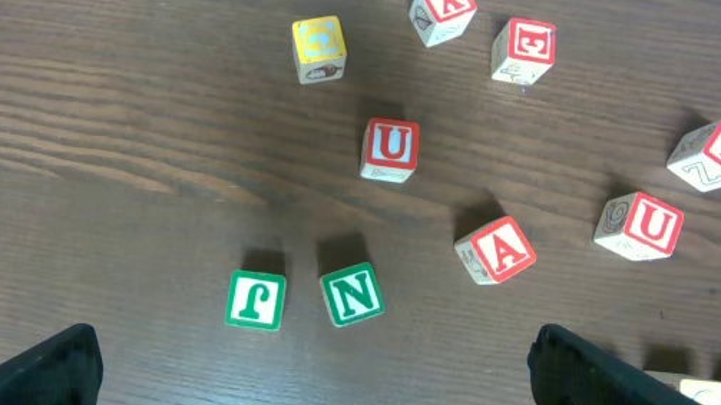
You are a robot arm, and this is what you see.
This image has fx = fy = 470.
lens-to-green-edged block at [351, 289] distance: 0.257 metres
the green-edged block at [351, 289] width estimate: 0.030 metres
